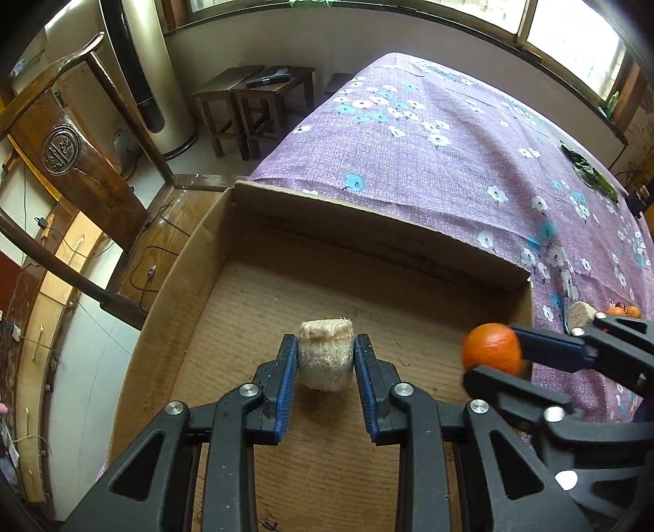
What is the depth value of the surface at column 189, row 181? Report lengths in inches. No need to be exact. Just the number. 23
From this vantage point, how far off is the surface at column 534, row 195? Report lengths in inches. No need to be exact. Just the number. 7
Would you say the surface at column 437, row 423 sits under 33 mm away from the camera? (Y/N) N
